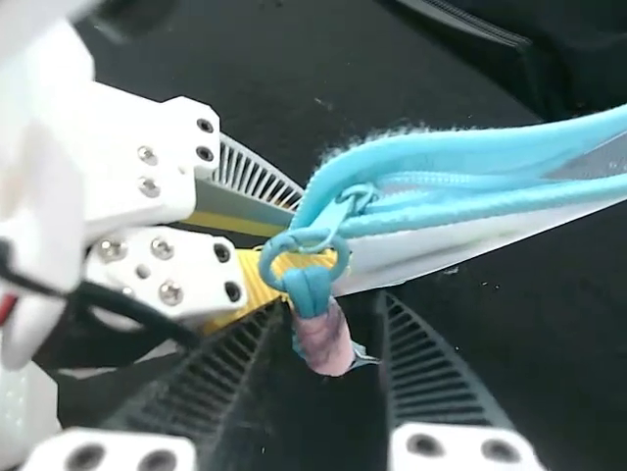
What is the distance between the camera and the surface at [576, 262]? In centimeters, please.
33.9cm
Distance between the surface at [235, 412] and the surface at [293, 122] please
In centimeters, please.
31.1cm
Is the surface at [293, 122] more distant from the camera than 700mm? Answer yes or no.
No
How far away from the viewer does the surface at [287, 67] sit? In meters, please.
0.409m
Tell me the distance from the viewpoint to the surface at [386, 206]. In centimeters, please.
12.9cm
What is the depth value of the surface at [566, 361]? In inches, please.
11.7in
